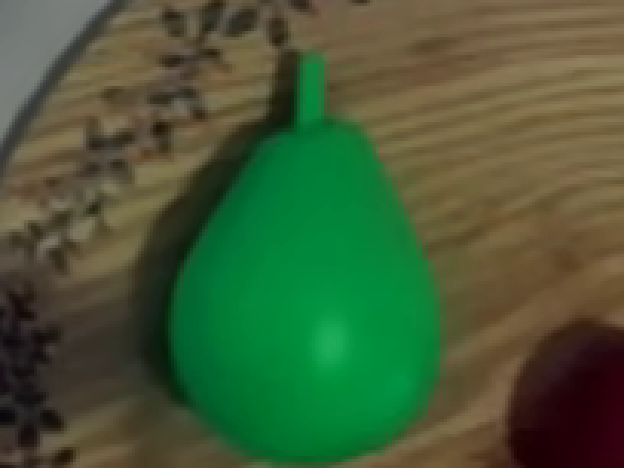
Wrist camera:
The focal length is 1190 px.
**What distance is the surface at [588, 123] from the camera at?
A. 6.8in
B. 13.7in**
B.

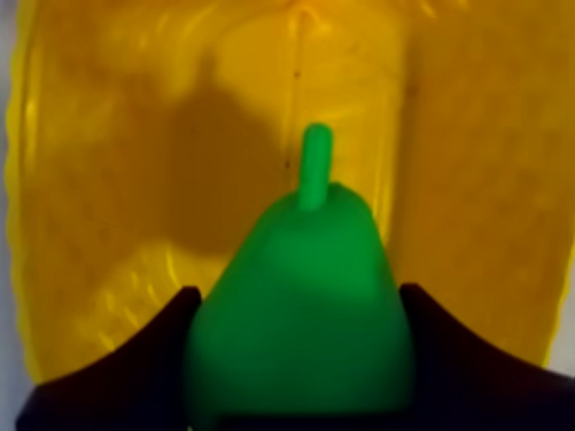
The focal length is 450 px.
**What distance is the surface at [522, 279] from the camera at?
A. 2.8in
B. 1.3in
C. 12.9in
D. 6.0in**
D.

